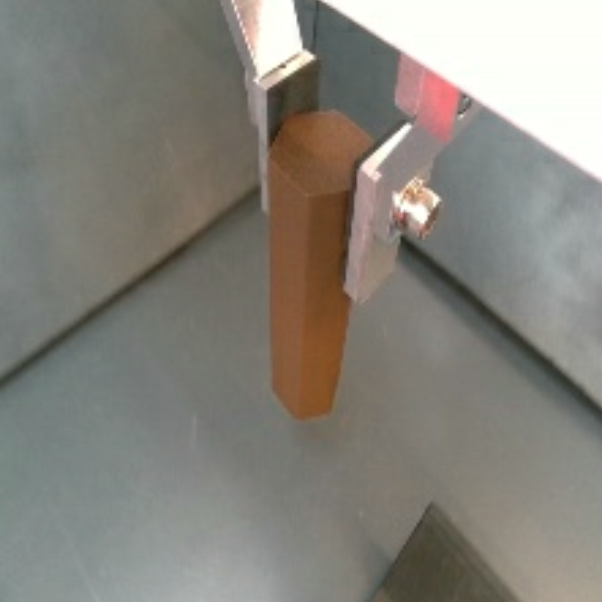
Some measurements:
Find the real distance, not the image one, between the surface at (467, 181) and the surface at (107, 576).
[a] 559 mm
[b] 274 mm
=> b
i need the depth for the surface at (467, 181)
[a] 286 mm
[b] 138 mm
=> a
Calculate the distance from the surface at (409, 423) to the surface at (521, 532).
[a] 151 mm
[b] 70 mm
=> b
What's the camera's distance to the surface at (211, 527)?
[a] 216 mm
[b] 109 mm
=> a
